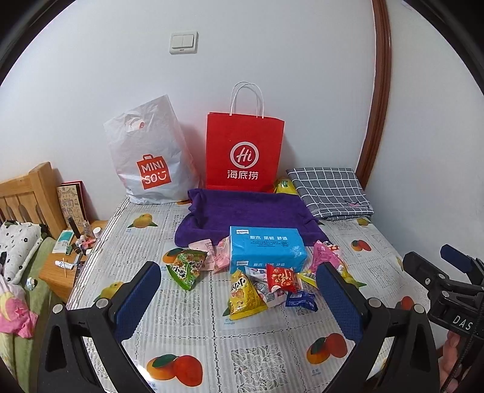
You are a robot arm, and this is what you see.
Does the green snack packet near column 185, row 267 fit in 10 cm of space side to side? (Y/N) Y
what's the real distance the red paper bag near column 242, row 144 to the purple towel near column 215, row 210 around 20.9 cm
